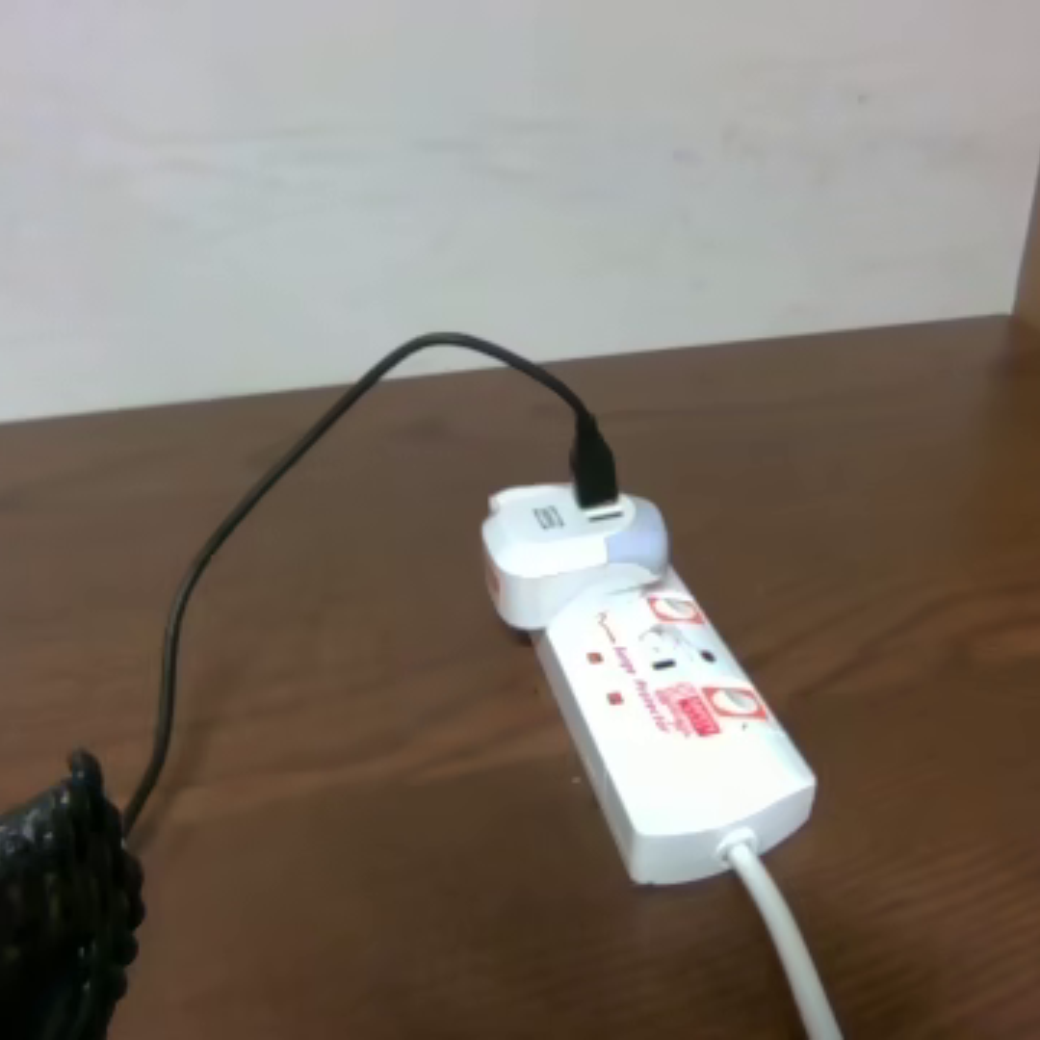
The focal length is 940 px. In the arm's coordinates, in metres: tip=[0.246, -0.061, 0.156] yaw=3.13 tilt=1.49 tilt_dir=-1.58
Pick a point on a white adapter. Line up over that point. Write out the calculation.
White adapter: pixel (559, 544)
Spot straight below the gripper: below the image
Gap right in the image ≈ -0.008 m
Gap up in the image ≈ 0.230 m
Image right, in the arm's axes = (cos(yaw), sin(yaw)) = (cos(3.13), sin(3.13)) = (-1.000, 0.012)
Image up, in the arm's axes = (-sin(yaw), cos(yaw)) = (-0.012, -1.000)
Move = gap right * image right + gap up * image up = -0.008 * (-1.000, 0.012) + 0.230 * (-0.012, -1.000) = (0.005, -0.230) m
New position = tip + move = (0.246, -0.061) + (0.005, -0.230) = (0.251, -0.291) m
Length of the move = sqrt(0.005^2 + (-0.230)^2) = 0.230 m
Lined up to begin with (within 0.02 m)? 0.230 >= 0.02, so no
